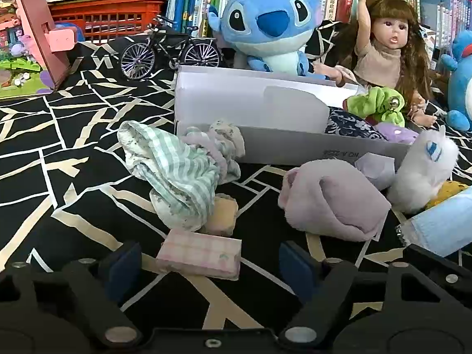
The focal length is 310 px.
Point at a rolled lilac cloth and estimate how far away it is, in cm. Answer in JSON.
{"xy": [330, 200], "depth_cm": 17.4}
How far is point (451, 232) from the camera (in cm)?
16.2
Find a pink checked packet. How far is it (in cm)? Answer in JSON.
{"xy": [199, 254], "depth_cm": 15.3}
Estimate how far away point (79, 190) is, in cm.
20.3
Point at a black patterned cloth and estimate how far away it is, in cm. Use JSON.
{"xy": [8, 158], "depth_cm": 23.0}
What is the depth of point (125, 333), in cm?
5.9
